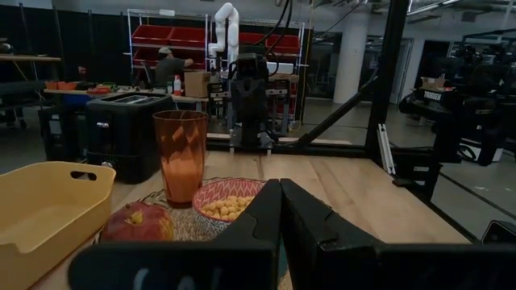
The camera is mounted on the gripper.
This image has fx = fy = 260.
- How close are the fingertips to the cup at [180, 125], distance-wise? Give it in mm. Write numbers in words.
- three hundred twenty-eight millimetres
- How close are the fingertips to the bowl at [239, 188], distance-wise? Give it in mm. Write numbers in words.
- three hundred twenty-four millimetres
